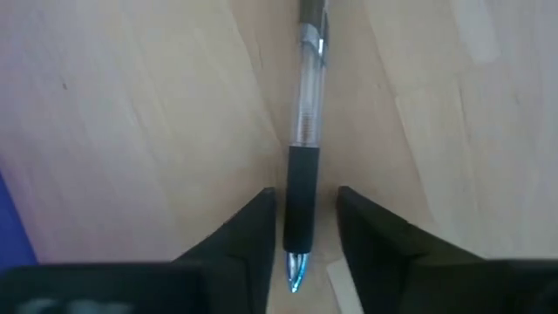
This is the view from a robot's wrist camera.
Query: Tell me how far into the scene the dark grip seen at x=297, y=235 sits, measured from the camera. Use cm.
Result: 9.3 centimeters
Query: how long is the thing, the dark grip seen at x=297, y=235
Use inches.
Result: 1.4 inches
